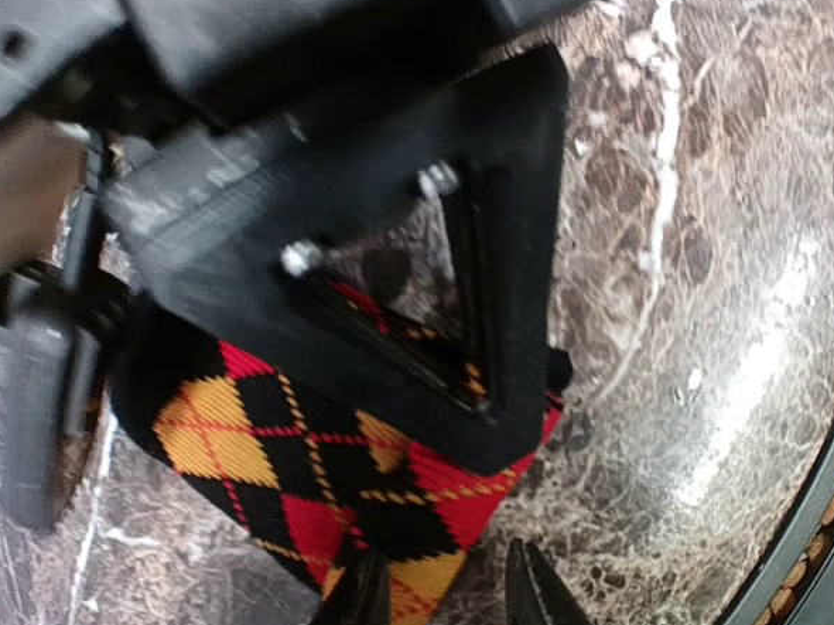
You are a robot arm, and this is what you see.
* **the black red-and-orange argyle sock lateral displacement from the gripper axis:** Left by 0.031 m.
* **end effector advance needed to reach the black red-and-orange argyle sock:** 0.027 m.
